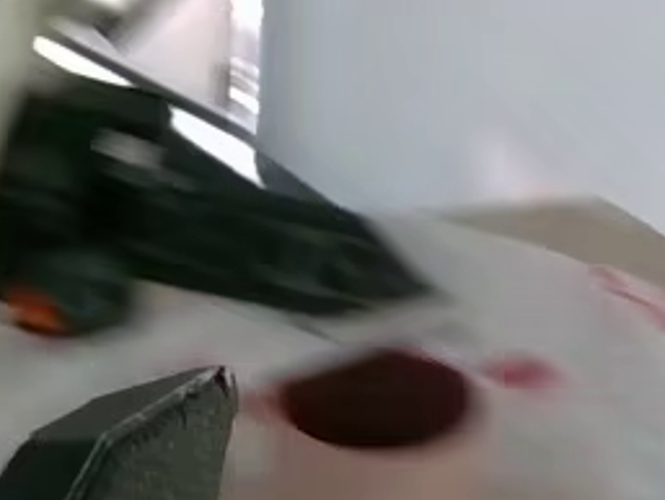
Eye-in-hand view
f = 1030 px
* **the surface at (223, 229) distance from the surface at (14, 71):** 0.06 meters
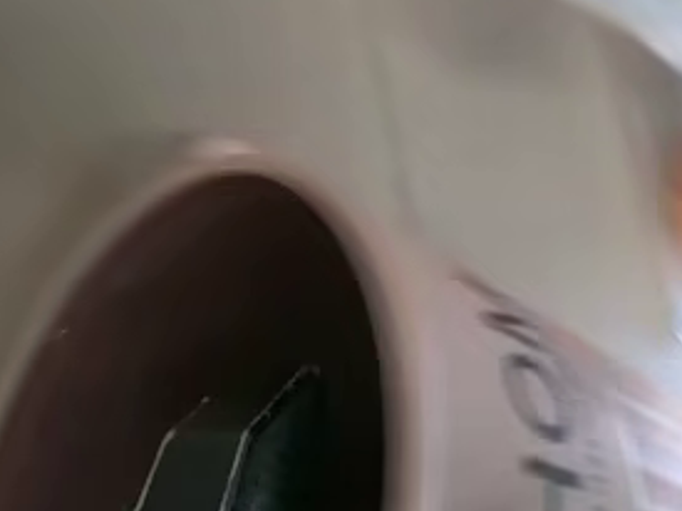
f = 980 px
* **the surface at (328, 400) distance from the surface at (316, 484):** 0.01 meters
